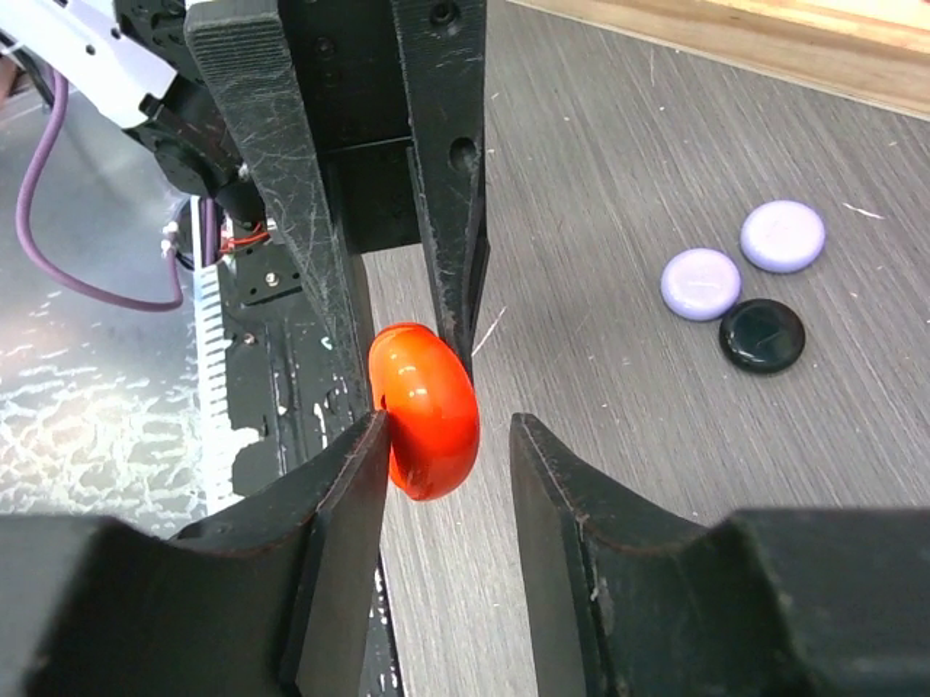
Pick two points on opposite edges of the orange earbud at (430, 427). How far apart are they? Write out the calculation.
Physical size ~ 4.7 cm
Opposite edges: (408, 323), (445, 495)
Size in pixels = sqrt((445 - 408)**2 + (495 - 323)**2) = 176 px
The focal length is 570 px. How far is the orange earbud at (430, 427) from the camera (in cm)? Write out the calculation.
Distance from the camera = focal length * physical size / size in pixels = 570 * 4.7 / 176 = 15.2 cm
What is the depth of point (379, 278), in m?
0.457
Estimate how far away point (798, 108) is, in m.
0.408
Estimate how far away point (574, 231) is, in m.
0.424
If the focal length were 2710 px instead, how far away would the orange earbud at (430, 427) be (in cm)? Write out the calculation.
Distance from the camera = focal length * physical size / size in pixels = 2710 * 4.7 / 176 = 72.4 cm
